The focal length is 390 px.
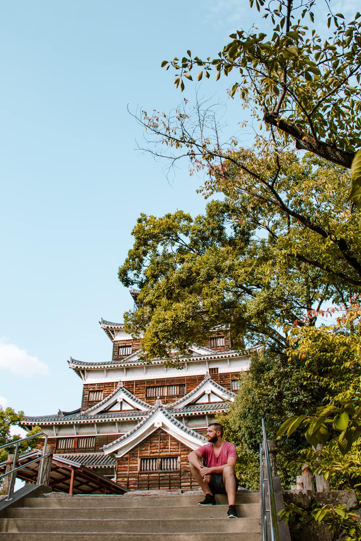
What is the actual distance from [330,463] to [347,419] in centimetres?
461

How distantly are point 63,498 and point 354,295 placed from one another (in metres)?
7.94

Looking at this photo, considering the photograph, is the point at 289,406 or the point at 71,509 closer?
the point at 71,509

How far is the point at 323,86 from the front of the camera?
16.9 ft

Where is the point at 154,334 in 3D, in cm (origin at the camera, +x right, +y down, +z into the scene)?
(-75, 186, 1123)

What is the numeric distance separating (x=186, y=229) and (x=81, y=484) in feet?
34.2

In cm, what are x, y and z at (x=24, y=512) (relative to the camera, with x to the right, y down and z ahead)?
(-205, 318, 509)

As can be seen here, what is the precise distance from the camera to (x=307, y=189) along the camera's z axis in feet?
33.9

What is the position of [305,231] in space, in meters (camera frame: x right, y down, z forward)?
(2.87, -0.89, 8.90)

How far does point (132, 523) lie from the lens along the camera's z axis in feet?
14.3

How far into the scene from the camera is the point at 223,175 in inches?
360

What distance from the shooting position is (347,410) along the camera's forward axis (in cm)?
207

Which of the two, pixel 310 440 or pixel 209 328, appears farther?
pixel 209 328

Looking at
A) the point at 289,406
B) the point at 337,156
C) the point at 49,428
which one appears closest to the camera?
the point at 337,156

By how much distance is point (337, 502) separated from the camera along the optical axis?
5137mm

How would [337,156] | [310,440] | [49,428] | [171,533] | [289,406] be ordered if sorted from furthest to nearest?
1. [49,428]
2. [289,406]
3. [337,156]
4. [171,533]
5. [310,440]

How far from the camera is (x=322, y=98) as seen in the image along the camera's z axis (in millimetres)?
5273

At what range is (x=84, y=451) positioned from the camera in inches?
916

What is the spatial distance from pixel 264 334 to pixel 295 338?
4112 millimetres

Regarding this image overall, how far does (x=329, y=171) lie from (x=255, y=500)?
30.3 ft

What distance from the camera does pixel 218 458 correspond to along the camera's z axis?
522cm

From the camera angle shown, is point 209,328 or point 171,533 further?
point 209,328

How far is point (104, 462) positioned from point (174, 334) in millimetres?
13350
